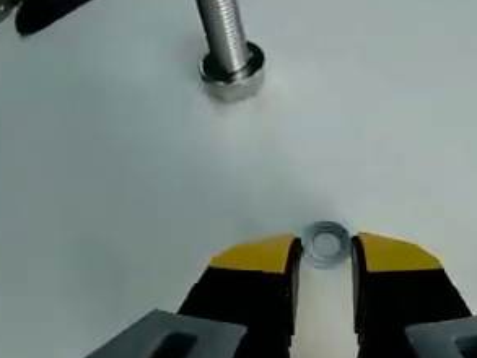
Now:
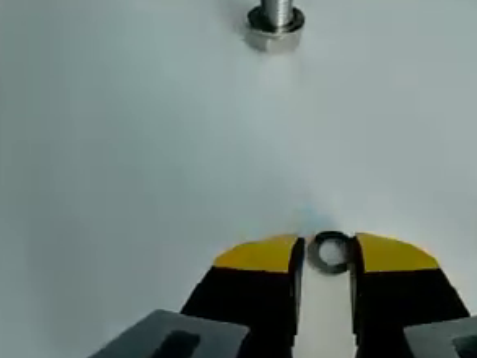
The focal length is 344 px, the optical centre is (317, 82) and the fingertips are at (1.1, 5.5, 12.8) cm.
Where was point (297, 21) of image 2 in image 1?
[256, 58]
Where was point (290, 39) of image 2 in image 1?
[252, 82]
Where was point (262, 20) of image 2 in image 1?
[215, 69]
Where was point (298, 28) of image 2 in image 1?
[259, 66]
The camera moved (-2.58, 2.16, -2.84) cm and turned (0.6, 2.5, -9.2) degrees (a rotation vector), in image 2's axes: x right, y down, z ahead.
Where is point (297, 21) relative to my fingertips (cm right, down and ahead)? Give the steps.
In image 1: (256, 58)
Lens distortion: small
With the camera's turn undone = (256, 58) rotated by (-0.6, -2.5, 9.2) degrees = (245, 51)
Parallax in x = 245 − 297 = -52 px
Pixels from centre = 245 − 317 = -72 px
Depth = (focal length × move right − pixels from centre × move ahead) ÷ parallax = (344 × (-2.58) − (-72) × (-2.84)) ÷ (-52) = (-887.52 − 204.48) ÷ (-52) = -1092 ÷ (-52) = 21.0 cm
Right of the camera = (x − centre x) × depth ÷ focal length = (297 − 317) × 21.0 ÷ 344 = -1.2 cm
Down from the camera = (y − centre y) × depth ÷ focal length = (21 − 82) × 21.0 ÷ 344 = -3.7 cm
From the fingertips = (right, down, depth) − fingertips = (-1.2, -3.7, 21.0) − (1.1, 5.5, 12.8) = (-2.3, -9.2, 8.2) cm
Between the fingers? no
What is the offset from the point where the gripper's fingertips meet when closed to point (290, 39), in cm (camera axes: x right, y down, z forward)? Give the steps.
In image 1: (252, 82)
Lens distortion: small
With the camera's turn undone = (252, 82) rotated by (-0.6, -2.5, 9.2) degrees = (237, 74)
Parallax in x = 237 − 290 = -53 px
Pixels from centre = 237 − 317 = -80 px
Depth = (focal length × move right − pixels from centre × move ahead) ÷ parallax = (344 × (-2.58) − (-80) × (-2.84)) ÷ (-53) = (-887.52 − 227.2) ÷ (-53) = -1114.72 ÷ (-53) = 21.0 cm
Right of the camera = (x − centre x) × depth ÷ focal length = (290 − 317) × 21.0 ÷ 344 = -1.6 cm
Down from the camera = (y − centre y) × depth ÷ focal length = (39 − 82) × 21.0 ÷ 344 = -2.6 cm
From the fingertips = (right, down, depth) − fingertips = (-1.6, -2.6, 21.0) − (1.1, 5.5, 12.8) = (-2.7, -8.1, 8.2) cm
Between the fingers? no
